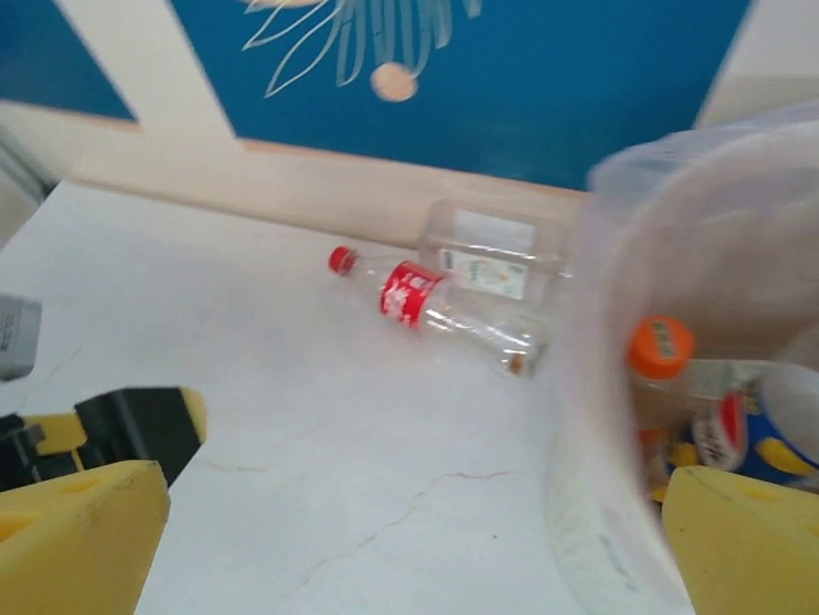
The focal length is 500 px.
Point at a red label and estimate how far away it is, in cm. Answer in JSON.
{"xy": [407, 287], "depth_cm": 48.7}
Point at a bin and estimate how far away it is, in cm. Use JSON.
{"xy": [698, 227], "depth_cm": 28.4}
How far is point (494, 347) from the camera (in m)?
0.51
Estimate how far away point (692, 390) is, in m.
0.28
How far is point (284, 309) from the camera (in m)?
0.56
